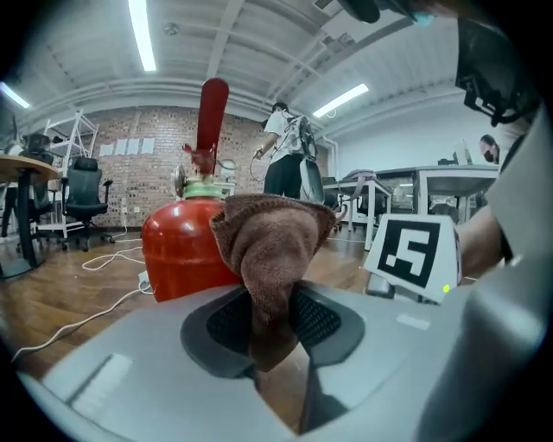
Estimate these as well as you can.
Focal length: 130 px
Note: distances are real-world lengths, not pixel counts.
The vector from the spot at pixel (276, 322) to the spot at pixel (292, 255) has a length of 2 in.
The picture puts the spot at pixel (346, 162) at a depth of 115 in.
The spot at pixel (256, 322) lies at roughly 3 in from the camera.
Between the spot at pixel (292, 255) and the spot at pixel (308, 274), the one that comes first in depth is the spot at pixel (292, 255).
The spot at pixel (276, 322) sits 3 in from the camera.
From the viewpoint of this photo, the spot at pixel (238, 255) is 3 in away.
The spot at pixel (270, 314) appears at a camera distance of 3 in.
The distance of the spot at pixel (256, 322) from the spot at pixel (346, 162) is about 145 in.
